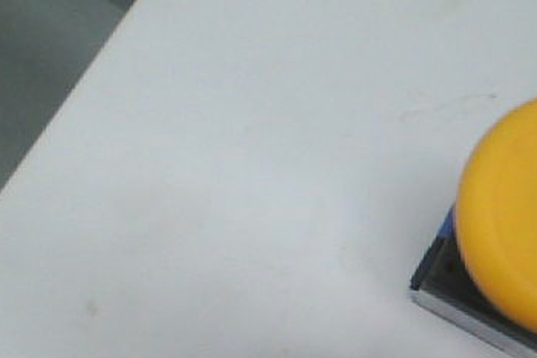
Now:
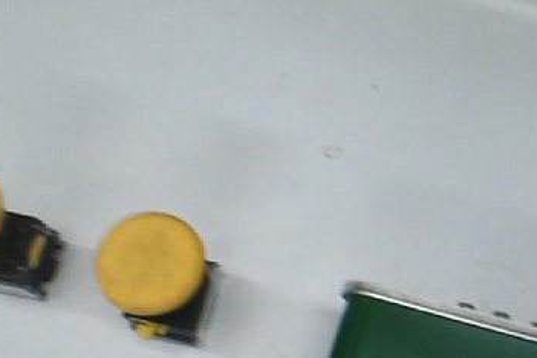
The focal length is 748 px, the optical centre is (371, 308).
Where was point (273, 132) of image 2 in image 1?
out of view
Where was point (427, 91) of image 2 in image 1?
out of view
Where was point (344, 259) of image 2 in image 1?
out of view
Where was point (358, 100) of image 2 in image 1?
out of view
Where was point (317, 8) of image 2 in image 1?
out of view
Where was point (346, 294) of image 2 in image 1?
out of view
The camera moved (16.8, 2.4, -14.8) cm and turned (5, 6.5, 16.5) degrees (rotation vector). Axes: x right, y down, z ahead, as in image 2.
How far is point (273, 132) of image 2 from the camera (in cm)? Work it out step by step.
Match in image 1: out of view, so can't triangulate
Depth ≈ 35.8 cm
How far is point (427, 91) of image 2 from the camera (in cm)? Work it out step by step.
Match in image 1: out of view, so can't triangulate
Depth ≈ 36.8 cm
